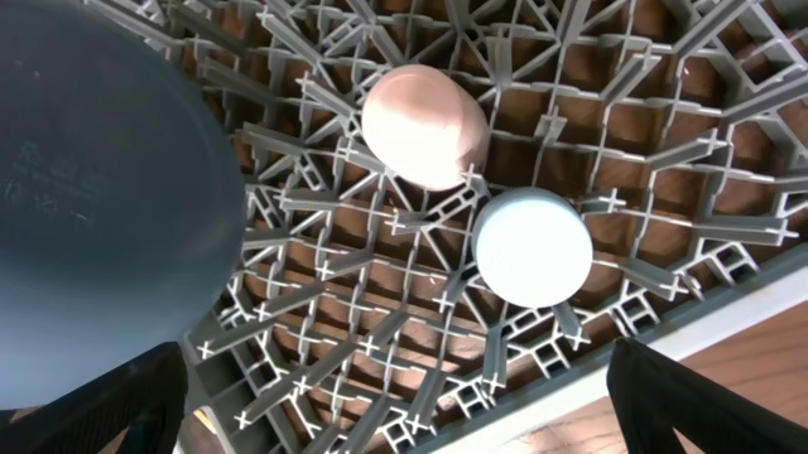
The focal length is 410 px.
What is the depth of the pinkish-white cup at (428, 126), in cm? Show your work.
True size: about 5.8 cm
Edge pixels: (389, 167), (464, 91)
Size in pixels = sqrt((464 - 389)^2 + (167 - 91)^2) = 107 px
Distance = focal length * true size / size in pixels = 410 * 5.8 / 107 = 22.2 cm
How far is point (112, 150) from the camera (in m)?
0.152
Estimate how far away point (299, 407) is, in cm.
34.4
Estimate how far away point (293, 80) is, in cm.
35.1
